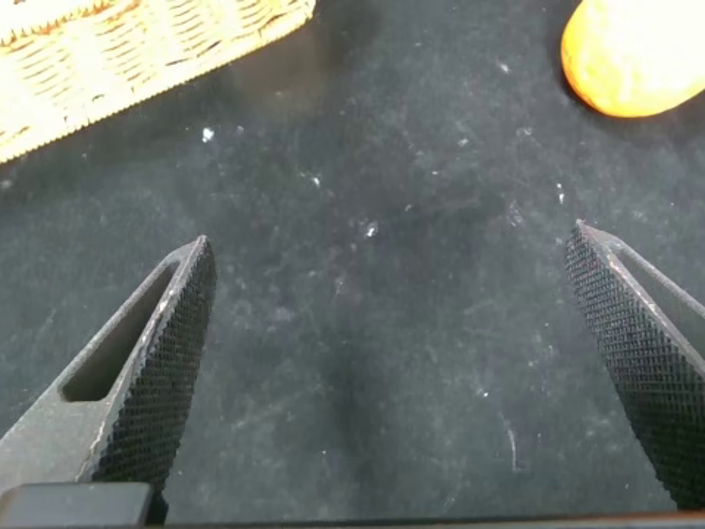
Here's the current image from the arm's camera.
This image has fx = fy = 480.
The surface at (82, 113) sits 213 mm from the camera.
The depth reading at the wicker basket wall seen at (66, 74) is 189 mm.
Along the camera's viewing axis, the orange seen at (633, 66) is 210 mm out.
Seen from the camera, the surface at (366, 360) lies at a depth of 211 mm.
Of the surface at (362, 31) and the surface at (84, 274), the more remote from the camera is the surface at (362, 31).
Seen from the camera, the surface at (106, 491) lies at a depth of 61 mm.
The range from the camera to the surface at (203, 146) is 225 mm.
